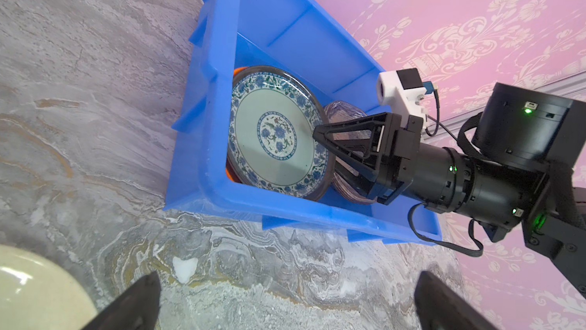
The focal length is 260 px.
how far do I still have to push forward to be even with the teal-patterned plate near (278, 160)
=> About 18.4 cm.
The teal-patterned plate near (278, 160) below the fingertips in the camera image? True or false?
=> False.
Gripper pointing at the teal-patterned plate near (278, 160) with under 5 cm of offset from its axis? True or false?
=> False.
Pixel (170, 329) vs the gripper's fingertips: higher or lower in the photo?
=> Lower.
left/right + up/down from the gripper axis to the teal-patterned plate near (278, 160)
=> Left: 0.9 cm; down: 6.5 cm.
